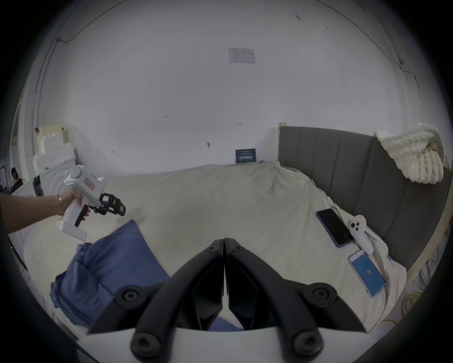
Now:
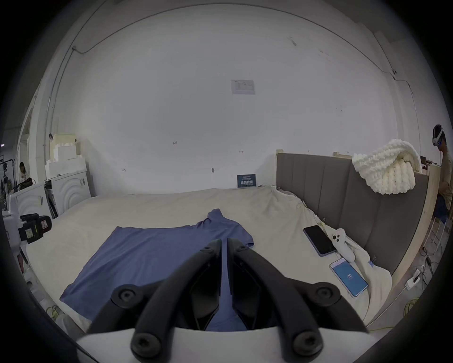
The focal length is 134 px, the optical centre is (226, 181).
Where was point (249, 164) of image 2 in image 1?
[248, 138]
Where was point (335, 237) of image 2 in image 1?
[353, 225]
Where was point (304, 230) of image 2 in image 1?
[317, 214]
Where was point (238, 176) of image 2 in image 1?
[237, 151]
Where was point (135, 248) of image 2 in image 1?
[121, 241]
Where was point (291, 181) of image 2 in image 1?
[297, 157]
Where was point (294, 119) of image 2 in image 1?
[297, 92]
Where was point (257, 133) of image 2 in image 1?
[257, 104]
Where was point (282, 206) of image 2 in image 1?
[288, 184]
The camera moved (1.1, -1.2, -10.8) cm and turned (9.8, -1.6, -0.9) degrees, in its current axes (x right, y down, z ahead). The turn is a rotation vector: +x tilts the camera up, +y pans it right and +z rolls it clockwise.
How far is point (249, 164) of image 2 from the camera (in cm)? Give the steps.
Match in image 1: (248, 138)
Lens distortion: small
With the camera's turn undone = (248, 138) rotated by (-9.8, 1.6, 0.9) degrees = (251, 162)
Shift in x = 251 − 249 = 2 px, too small to triangulate
Depth by eye ≈ 123.1 cm
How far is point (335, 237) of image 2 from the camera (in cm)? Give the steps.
Match in image 1: (353, 225)
Lens distortion: too large to triangulate
Depth by eye ≈ 34.2 cm
